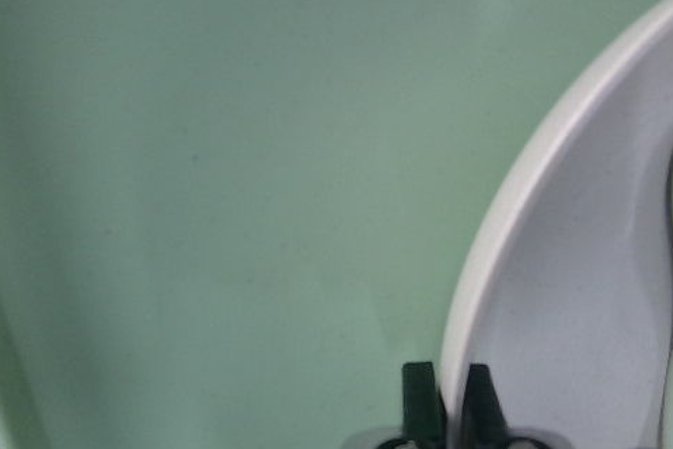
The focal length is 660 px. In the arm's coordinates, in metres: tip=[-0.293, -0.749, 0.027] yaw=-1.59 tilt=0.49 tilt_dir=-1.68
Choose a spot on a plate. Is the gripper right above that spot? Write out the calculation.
Plate: pixel (565, 303)
Going straight down, the gripper lands at: (394, 361)
Error right in the picture ≈ 0.036 m
Error up in the picture ≈ 0.020 m
Picture right, in the arm's axes = (cos(yaw), sin(yaw)) = (cos(-1.59), sin(-1.59)) = (-0.019, -1.000)
Picture up, in the arm's axes = (-sin(yaw), cos(yaw)) = (1.000, -0.019)
Move = error right × picture right + error up × picture up = 0.036 × (-0.019, -1.000) + 0.020 × (1.000, -0.019) = (0.019, -0.036) m
New position = tip + move = (-0.293, -0.749) + (0.019, -0.036) = (-0.274, -0.785) m
Distance to move = √(0.019² + (-0.036)²) = 0.041 m
Lined up (within 0.02 m)? 0.041 ≥ 0.02, so no
